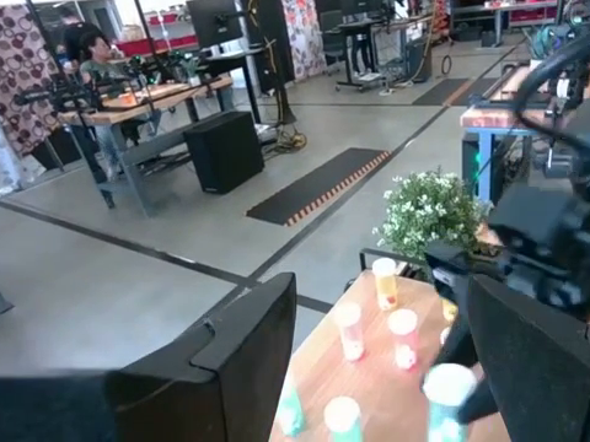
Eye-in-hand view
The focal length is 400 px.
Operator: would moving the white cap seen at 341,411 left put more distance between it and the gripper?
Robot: yep
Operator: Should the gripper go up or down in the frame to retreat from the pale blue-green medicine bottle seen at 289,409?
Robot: up
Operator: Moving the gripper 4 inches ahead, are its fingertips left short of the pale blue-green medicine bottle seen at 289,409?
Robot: yep
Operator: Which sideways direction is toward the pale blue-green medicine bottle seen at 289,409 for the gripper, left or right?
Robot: left
